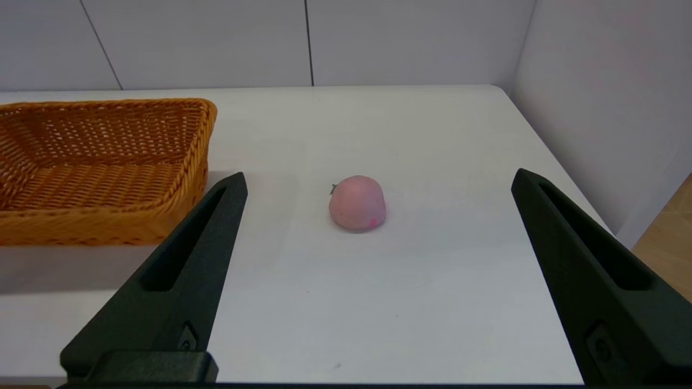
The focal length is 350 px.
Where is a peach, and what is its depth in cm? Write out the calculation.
Pixel: (357, 202)
Opposite edges: (329, 211), (384, 198)
Span in the image = √((384 − 329)² + (211 − 198)²) = 57 px
Real span ≈ 5.7 cm
Depth = focal length × real span ÷ span in the image = 350 × 5.7 ÷ 57 = 35.0 cm
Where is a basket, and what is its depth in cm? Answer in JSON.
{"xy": [103, 162], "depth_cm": 45.1}
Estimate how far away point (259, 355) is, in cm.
26.3
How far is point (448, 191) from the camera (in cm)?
41.1
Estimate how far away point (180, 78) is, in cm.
67.4
